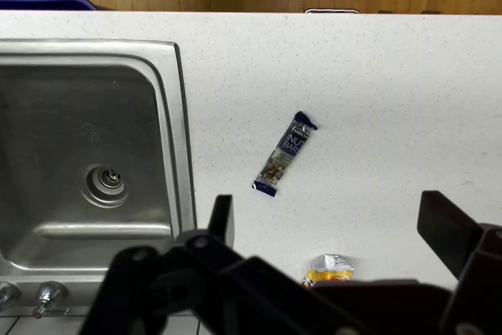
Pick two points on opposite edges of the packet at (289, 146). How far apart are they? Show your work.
Real size ≈ 16.4 cm
Edges: (261, 191), (309, 117)
Size in the image = sqrt((309 - 261)^2 + (191 - 117)^2) = 88 px
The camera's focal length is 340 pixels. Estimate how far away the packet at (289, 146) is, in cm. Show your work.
Depth = focal length * real size / size in the image = 340 * 16.4 / 88 = 63.4 cm
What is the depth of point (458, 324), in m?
0.070
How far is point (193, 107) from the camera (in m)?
0.581
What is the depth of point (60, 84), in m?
0.684
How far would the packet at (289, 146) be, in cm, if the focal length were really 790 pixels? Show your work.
Depth = focal length * real size / size in the image = 790 * 16.4 / 88 = 147.2 cm
